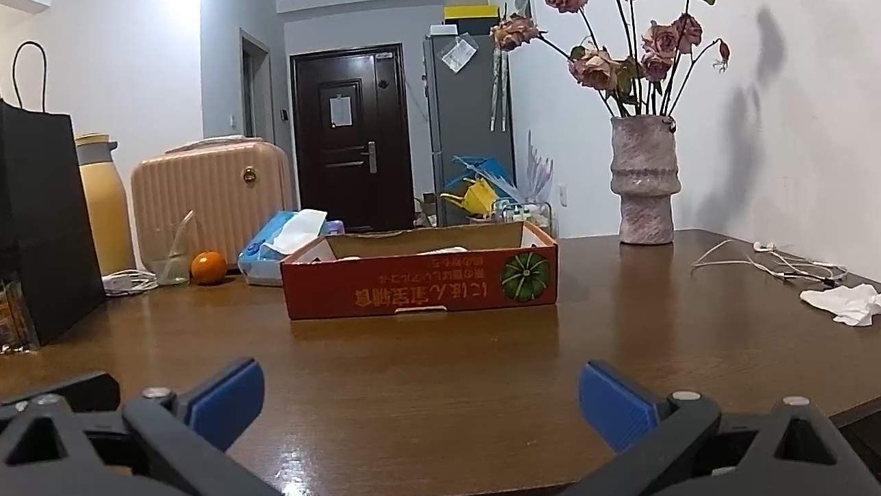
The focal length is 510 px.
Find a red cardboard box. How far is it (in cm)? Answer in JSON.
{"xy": [422, 284], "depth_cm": 58.6}
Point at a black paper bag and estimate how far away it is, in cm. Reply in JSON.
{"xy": [22, 216], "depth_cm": 50.7}
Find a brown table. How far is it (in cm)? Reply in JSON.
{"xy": [422, 367], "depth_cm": 44.1}
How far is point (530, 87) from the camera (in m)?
2.73
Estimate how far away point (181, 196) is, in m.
0.87
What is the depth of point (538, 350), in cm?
45.4
